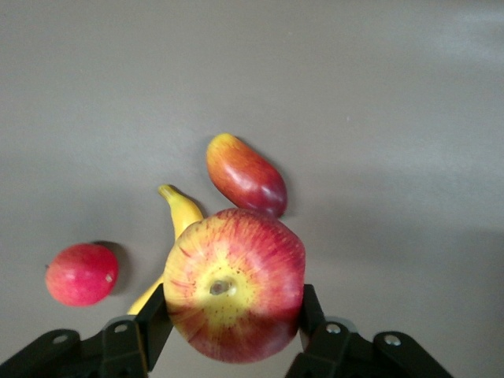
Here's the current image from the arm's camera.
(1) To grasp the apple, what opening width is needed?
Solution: approx. 6.3 cm
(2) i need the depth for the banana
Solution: approx. 37.7 cm
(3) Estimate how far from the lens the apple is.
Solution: approx. 12.7 cm
